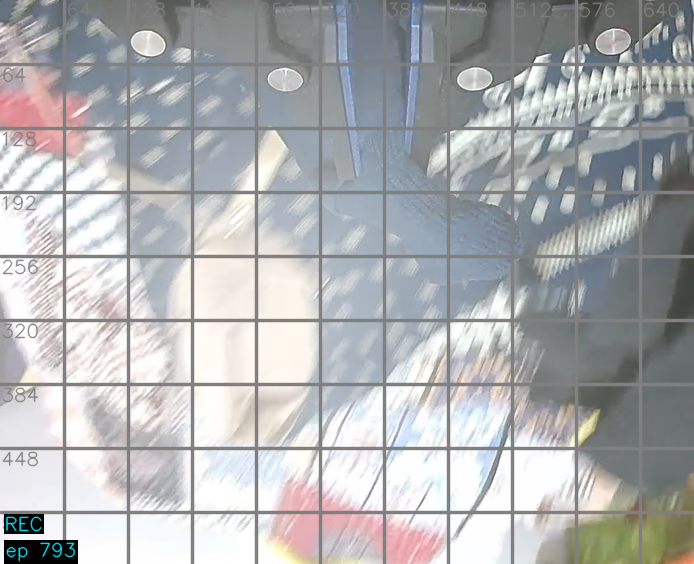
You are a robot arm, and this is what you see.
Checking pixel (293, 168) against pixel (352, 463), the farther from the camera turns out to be pixel (352, 463).
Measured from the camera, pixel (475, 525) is 528 mm away.
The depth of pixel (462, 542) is 541 mm.
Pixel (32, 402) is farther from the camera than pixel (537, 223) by 987 mm.
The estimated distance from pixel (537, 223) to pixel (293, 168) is 147 mm.
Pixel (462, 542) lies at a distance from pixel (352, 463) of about 212 mm.
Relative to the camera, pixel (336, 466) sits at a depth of 536 mm.
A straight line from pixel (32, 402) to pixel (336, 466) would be 1318 mm long.
